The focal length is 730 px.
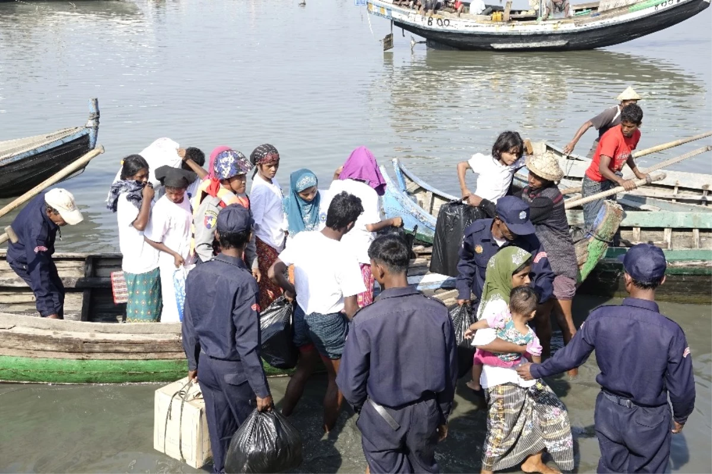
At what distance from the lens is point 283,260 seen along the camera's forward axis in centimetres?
452

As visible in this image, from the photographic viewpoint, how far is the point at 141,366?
5.77 meters

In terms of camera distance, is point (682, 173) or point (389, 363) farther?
point (682, 173)

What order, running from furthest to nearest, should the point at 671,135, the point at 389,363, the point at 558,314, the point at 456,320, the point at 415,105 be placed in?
the point at 415,105 > the point at 671,135 > the point at 558,314 > the point at 456,320 > the point at 389,363

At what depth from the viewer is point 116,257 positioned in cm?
701

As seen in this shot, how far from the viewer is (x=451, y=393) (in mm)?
3590

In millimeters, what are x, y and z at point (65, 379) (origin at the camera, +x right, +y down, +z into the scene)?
(-2339, 1147, 5844)

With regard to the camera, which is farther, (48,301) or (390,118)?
(390,118)

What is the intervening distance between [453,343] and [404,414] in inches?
16.1

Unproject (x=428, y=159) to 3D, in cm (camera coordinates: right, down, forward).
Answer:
(141, -152, 1423)

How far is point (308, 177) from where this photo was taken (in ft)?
17.5

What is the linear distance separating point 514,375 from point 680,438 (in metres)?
1.67

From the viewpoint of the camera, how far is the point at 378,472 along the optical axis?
143 inches

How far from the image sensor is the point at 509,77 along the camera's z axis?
75.8 ft

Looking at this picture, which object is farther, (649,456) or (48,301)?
(48,301)

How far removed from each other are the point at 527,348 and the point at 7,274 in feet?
16.9

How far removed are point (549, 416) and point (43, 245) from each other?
3910mm

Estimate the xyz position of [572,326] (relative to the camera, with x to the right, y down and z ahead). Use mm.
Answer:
(1819, 753, 6102)

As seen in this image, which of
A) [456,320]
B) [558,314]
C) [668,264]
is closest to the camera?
[456,320]

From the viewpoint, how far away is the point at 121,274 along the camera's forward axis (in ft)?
20.1

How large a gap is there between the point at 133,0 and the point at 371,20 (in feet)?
57.6

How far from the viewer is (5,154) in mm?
11172

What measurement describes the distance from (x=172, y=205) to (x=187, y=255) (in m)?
0.40
